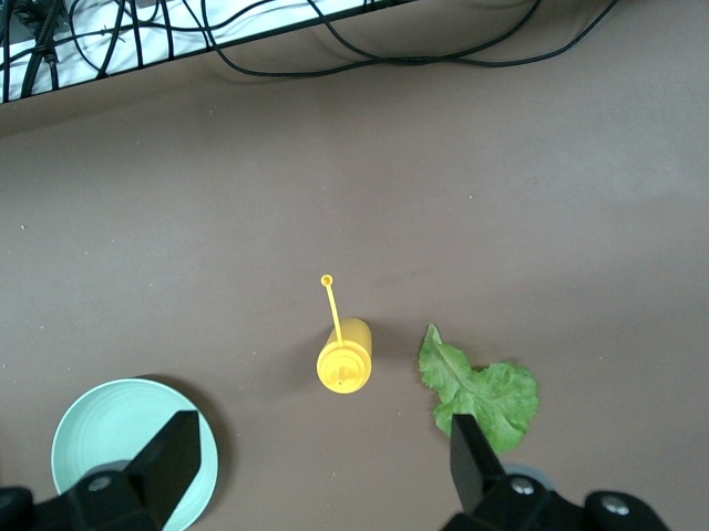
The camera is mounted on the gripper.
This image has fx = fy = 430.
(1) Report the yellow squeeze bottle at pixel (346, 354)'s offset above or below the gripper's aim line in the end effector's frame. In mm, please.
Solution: down by 37 mm
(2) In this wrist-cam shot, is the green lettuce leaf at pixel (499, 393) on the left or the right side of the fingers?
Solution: right
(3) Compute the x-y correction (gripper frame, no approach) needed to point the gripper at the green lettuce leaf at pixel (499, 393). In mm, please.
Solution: right by 178 mm; down by 124 mm
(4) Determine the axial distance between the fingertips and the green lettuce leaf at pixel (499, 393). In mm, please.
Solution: approx. 317 mm
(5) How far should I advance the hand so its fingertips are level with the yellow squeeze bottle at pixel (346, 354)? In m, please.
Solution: approx. 0.196 m
